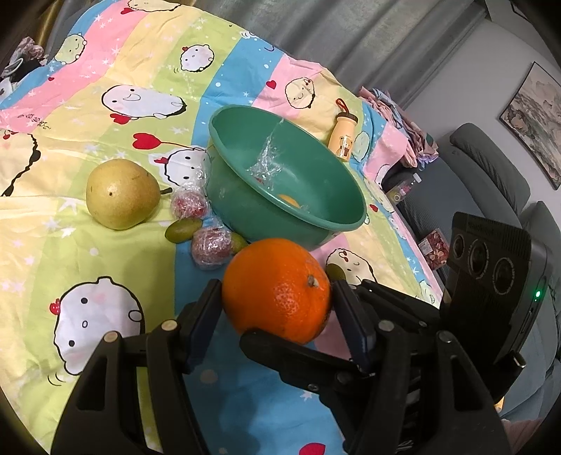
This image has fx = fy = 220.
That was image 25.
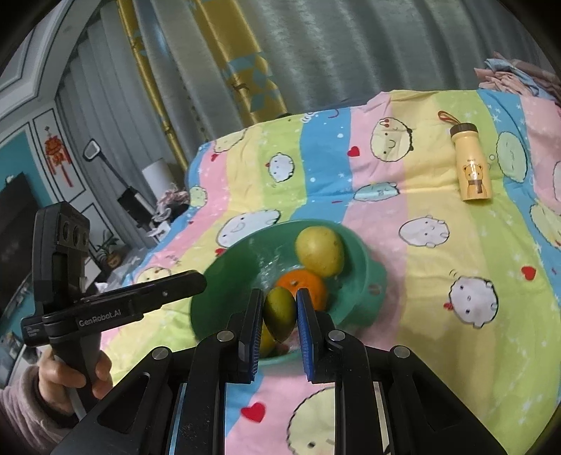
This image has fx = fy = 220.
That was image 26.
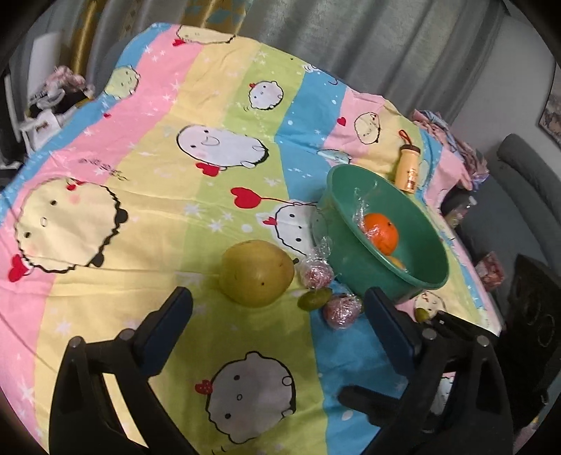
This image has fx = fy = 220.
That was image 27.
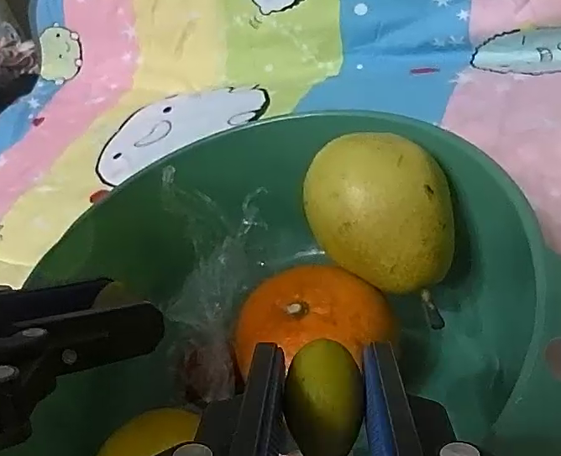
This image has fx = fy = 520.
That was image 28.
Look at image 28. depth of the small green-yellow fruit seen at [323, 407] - 0.105 m
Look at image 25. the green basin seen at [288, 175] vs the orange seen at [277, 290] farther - The green basin
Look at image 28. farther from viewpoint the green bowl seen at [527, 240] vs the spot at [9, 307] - The spot at [9, 307]
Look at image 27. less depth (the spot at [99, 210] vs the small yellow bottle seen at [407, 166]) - The spot at [99, 210]
